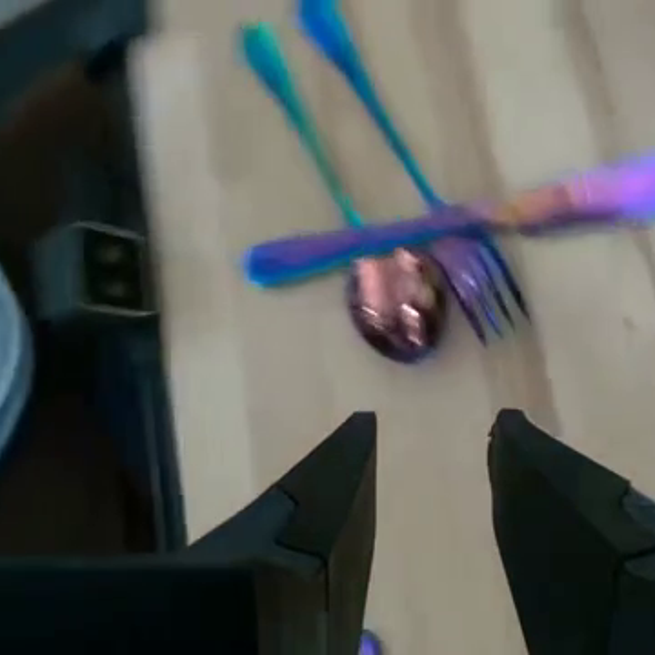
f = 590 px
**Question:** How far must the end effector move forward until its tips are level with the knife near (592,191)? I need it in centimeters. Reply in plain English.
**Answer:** The knife near (592,191) lies ahead of the gripper tips, along the gripper axis, by 13.8 cm.

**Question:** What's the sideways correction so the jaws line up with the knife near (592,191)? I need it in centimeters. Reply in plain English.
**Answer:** The lateral move that lines the hand up with the knife near (592,191) is 7.3 cm right.

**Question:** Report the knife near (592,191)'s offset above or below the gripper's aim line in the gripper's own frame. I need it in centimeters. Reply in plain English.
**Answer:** The up/down offset of the knife near (592,191) from the tool axis, in the tool frame, is 2.6 cm up.

